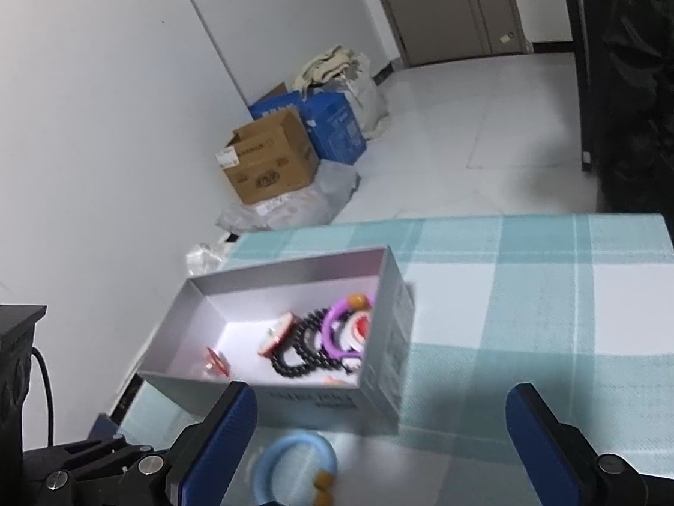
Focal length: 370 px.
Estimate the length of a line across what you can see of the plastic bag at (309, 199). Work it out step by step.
Real size ≈ 44.2 cm
Edges: (238, 234), (357, 176)
Size in the image = √((357 − 238)² + (234 − 176)²) = 132 px
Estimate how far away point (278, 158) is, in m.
1.047
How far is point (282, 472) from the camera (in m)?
0.206
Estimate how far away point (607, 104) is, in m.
0.333
